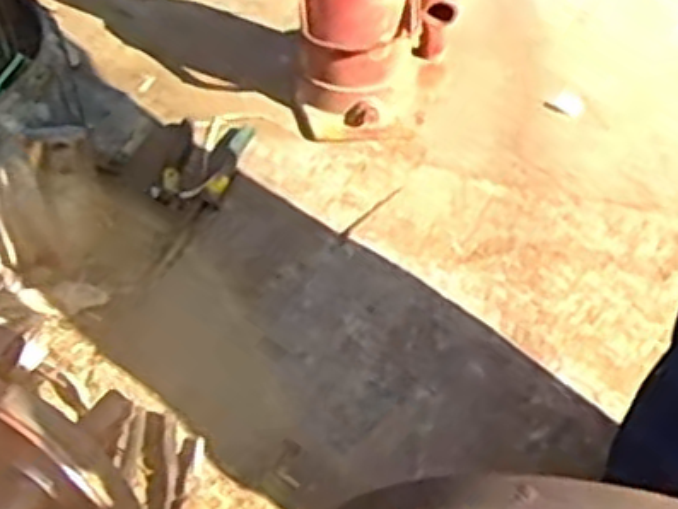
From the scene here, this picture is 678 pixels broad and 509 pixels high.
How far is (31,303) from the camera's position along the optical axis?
41.42 inches

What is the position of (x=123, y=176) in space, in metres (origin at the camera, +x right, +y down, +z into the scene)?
(-0.228, -0.083, 1.150)

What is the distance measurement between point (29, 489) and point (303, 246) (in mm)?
388

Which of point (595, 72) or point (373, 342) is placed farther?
point (595, 72)

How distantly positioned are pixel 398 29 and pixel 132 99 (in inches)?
13.94

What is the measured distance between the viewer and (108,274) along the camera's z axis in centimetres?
105.8

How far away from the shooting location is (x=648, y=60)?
1.276 meters

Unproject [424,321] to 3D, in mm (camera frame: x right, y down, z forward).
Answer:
(79, 62, 1005)

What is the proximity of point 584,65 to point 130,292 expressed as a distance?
1.977 feet

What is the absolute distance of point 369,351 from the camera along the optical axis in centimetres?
99.1

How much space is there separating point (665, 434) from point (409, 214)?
43.9 centimetres

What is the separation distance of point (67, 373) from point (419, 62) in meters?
0.498

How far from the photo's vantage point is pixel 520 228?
108.4 centimetres

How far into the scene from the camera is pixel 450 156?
3.761 ft

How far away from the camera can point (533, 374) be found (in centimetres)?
96.0

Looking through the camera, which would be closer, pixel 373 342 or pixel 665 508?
pixel 665 508

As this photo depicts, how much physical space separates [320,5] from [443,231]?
0.261 meters

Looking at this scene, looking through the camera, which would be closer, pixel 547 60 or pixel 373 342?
pixel 373 342

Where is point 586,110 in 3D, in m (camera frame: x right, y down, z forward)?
(0.277, -0.162, 1.208)

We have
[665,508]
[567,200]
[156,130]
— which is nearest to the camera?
[665,508]

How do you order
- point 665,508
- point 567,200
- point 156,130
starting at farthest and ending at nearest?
1. point 156,130
2. point 567,200
3. point 665,508

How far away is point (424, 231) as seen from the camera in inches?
42.84

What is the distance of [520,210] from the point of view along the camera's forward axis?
1099 mm
